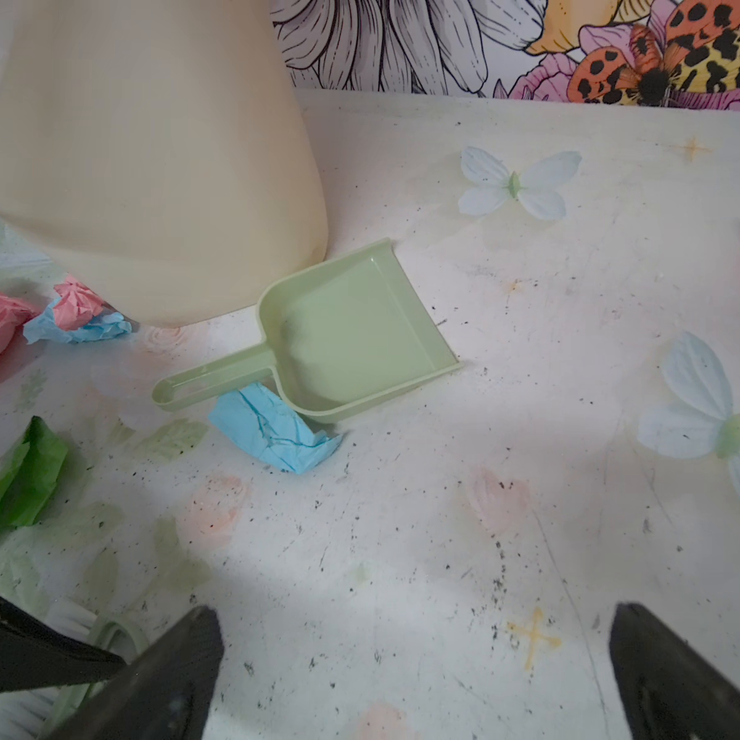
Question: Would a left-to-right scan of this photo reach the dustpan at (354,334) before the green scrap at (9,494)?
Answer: no

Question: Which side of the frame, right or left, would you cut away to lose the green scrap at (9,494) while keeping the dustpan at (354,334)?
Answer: left

